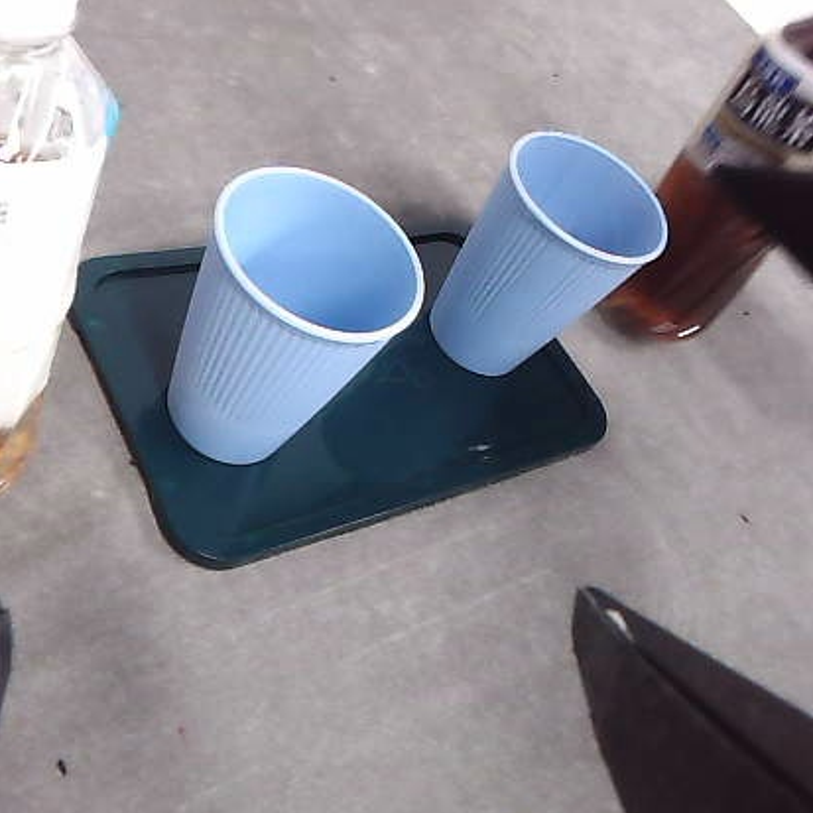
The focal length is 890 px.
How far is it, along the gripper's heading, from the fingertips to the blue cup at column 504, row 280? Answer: About 31.1 cm.
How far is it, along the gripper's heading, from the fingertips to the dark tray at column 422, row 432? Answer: About 30.1 cm.
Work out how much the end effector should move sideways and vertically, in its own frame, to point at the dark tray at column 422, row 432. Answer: 6.2 cm to the right / 9.5 cm down.
